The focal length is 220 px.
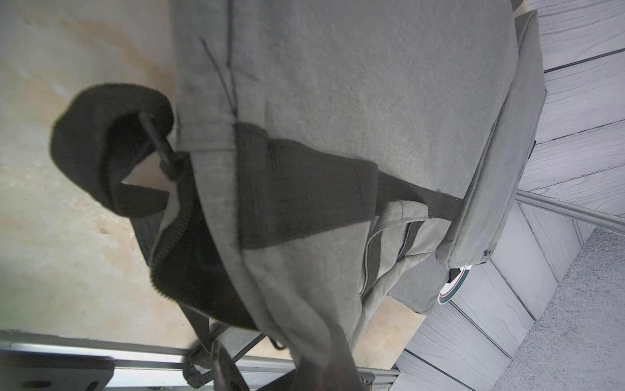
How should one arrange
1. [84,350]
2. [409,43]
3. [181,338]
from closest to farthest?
[409,43]
[84,350]
[181,338]

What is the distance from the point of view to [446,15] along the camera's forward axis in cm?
16.6

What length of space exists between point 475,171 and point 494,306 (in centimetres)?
57.8

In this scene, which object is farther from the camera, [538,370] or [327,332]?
[538,370]

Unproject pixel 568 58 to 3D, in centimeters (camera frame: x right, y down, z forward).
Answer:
(48.2, -26.1, 41.8)

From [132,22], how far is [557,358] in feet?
3.25

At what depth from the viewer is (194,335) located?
0.784 feet

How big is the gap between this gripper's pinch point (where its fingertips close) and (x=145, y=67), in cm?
18.3

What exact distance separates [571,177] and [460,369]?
63.4 centimetres

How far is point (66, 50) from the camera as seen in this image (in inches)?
4.94

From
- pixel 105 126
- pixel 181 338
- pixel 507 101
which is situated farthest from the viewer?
pixel 507 101

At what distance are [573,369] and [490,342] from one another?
0.17 meters

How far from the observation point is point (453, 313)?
71.5cm

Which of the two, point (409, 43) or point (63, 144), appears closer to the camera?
point (63, 144)

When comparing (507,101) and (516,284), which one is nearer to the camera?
(507,101)

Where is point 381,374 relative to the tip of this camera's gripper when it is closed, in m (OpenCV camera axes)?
(0.186, 0.414, 0.538)

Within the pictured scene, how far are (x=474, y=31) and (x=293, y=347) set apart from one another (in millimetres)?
280

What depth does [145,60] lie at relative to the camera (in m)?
0.14

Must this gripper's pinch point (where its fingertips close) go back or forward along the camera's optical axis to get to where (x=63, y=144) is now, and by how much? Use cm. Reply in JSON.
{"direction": "back", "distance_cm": 2.7}

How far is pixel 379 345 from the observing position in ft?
1.83

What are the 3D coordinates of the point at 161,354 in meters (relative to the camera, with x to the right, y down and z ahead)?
(-0.162, 0.148, 0.227)

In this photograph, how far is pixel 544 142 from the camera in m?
0.58

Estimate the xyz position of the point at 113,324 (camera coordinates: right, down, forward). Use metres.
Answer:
(-0.180, 0.100, 0.192)

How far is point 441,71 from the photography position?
18.8 cm

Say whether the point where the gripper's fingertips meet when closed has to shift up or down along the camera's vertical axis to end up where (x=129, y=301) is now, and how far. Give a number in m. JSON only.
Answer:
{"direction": "down", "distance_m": 0.031}

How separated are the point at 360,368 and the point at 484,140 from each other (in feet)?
1.76

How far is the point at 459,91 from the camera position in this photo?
0.22 m
